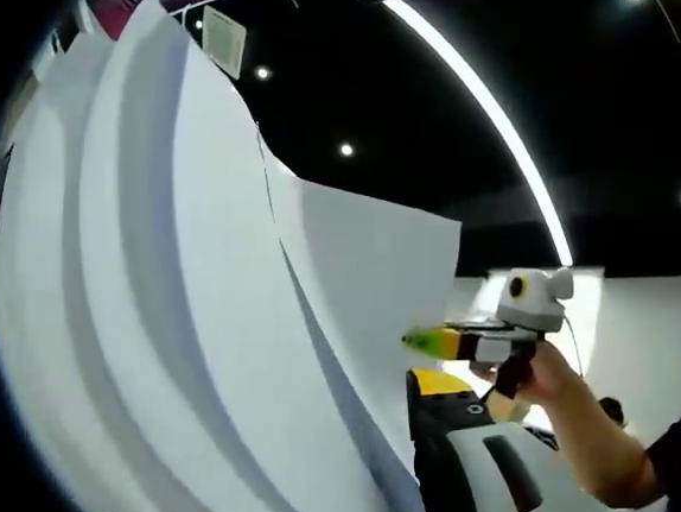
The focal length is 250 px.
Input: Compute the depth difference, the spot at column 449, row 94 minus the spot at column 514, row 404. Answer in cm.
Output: Depth difference is 58 cm.
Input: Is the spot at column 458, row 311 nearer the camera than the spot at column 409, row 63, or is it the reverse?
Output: That's the spot at column 409, row 63.
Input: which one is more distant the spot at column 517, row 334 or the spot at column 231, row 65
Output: The farther one is the spot at column 231, row 65.
